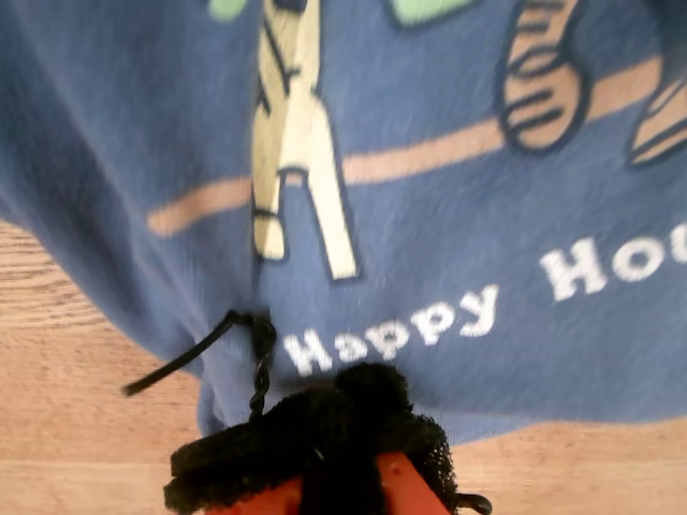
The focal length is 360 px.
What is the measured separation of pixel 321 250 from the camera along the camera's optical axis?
0.090 metres

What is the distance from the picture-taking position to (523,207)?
0.085m

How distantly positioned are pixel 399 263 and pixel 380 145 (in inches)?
1.12

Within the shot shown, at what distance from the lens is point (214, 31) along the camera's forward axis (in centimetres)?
7.3

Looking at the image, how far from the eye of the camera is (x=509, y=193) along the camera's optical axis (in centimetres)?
8.4

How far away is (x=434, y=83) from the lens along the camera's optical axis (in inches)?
3.13

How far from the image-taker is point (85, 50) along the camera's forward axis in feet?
0.236

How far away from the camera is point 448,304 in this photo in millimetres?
94

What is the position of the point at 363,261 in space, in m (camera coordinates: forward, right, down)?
(0.090, 0.012, 0.001)

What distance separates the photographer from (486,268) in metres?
0.090

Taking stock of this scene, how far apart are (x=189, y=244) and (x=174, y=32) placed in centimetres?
4.5

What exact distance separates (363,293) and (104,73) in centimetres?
7.4

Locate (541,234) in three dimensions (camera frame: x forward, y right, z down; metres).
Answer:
(0.087, 0.054, -0.005)

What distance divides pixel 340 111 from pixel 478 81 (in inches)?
1.18

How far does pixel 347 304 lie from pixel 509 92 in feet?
0.197

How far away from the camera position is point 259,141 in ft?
0.269

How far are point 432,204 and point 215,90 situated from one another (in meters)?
0.054

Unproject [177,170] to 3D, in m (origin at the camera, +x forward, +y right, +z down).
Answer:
(0.083, -0.031, -0.020)
